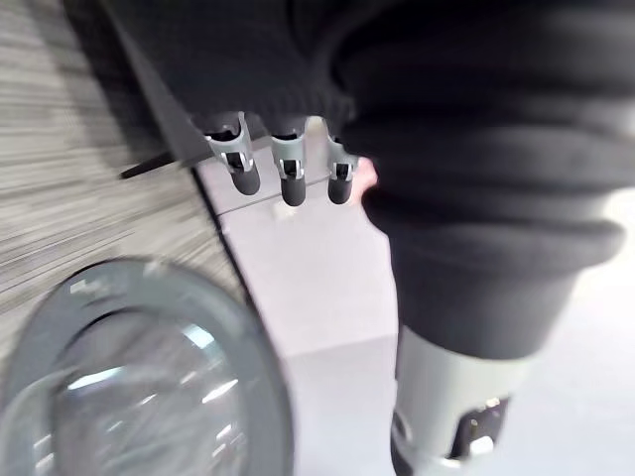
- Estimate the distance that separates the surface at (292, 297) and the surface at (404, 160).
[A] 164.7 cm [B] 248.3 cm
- A
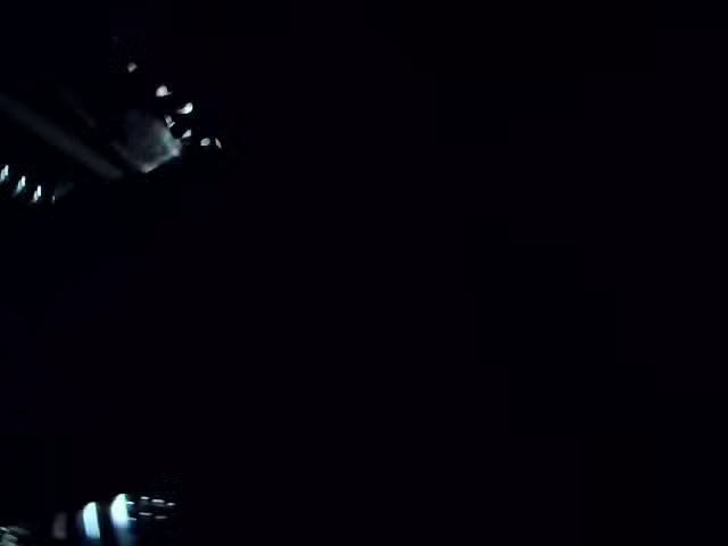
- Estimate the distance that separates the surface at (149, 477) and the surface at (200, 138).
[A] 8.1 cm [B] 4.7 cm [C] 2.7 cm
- A
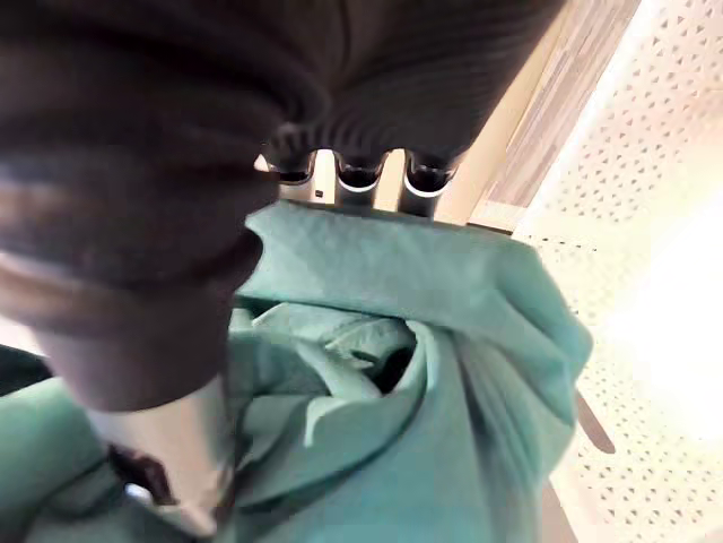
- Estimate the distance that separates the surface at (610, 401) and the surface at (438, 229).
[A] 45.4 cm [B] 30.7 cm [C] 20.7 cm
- B
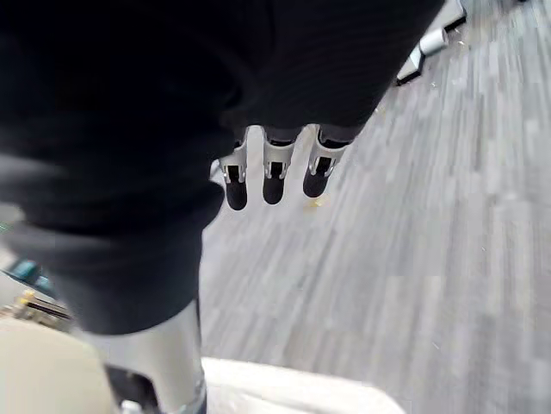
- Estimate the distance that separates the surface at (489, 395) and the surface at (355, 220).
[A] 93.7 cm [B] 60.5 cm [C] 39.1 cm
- B
